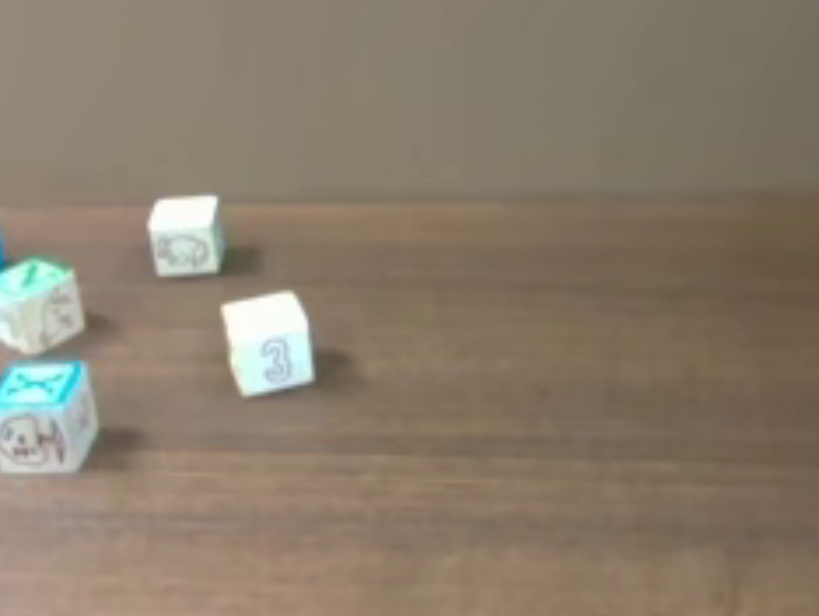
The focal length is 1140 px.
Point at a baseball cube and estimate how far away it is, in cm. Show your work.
Location: (47, 397)
Edges: (42, 365), (42, 470)
Size in pixels = 470 - 365 = 105 px
True size ≈ 3.9 cm
Depth = focal length × true size / size in pixels = 1140 × 3.9 / 105 = 42.3 cm
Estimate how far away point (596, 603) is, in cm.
35.3
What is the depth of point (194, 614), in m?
0.352
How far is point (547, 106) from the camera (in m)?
0.621
